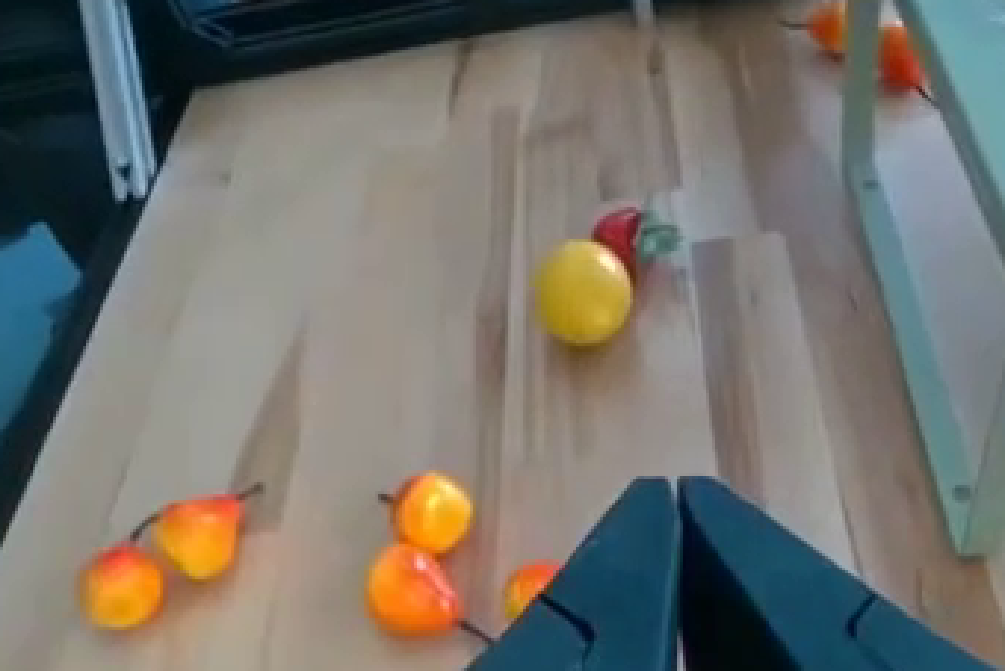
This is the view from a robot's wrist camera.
Side to side, the width of the orange fruit seen at (119,586) is about 2.9 cm.
